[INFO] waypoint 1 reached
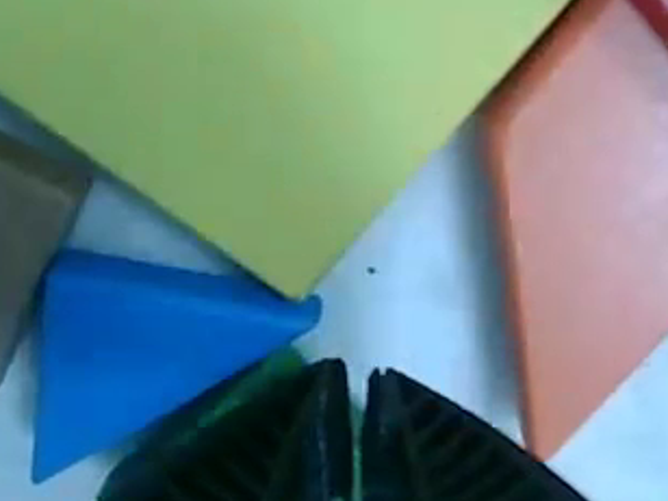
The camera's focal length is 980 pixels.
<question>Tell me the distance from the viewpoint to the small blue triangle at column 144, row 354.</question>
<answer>12.8 centimetres</answer>
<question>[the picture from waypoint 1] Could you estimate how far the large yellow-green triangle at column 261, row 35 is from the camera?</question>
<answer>11.0 centimetres</answer>
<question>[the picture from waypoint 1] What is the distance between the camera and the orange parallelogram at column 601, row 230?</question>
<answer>11.6 centimetres</answer>
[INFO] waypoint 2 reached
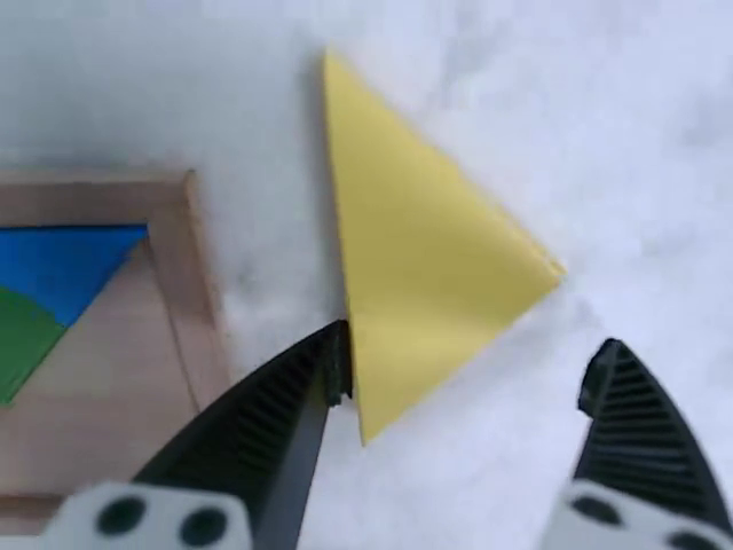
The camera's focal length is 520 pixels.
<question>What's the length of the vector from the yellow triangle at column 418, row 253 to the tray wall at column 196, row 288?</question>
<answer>5.6 centimetres</answer>
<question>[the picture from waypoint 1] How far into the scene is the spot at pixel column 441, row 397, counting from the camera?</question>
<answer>11.9 centimetres</answer>
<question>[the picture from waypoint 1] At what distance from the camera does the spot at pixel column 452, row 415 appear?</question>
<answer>11.6 centimetres</answer>
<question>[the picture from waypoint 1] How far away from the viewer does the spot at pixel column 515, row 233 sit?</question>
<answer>11.6 centimetres</answer>
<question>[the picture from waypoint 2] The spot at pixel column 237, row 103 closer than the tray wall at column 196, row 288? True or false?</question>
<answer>true</answer>
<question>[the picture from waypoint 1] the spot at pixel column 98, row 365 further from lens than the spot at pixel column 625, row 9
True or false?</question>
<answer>true</answer>
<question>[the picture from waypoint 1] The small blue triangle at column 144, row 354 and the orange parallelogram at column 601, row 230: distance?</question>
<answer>6.0 centimetres</answer>
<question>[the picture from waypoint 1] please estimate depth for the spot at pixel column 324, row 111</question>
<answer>11.3 centimetres</answer>
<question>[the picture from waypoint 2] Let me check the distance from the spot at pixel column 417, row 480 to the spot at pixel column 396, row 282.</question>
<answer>8.6 centimetres</answer>
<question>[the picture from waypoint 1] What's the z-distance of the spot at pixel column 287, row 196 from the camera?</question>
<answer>11.7 centimetres</answer>
